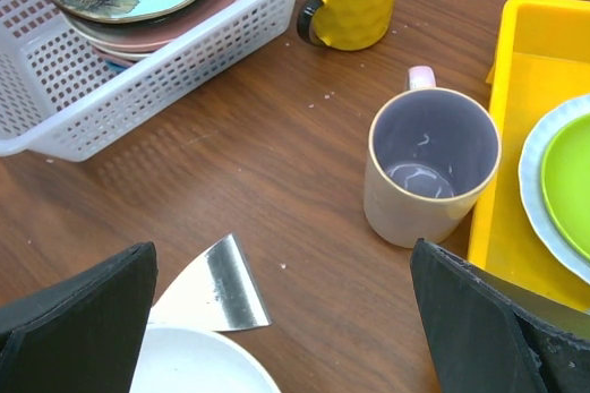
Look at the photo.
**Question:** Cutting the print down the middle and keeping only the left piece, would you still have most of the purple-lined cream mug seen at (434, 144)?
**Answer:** no

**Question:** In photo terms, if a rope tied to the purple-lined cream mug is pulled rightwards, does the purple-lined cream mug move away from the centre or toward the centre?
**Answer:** away from the centre

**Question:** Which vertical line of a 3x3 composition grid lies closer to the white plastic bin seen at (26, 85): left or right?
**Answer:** left

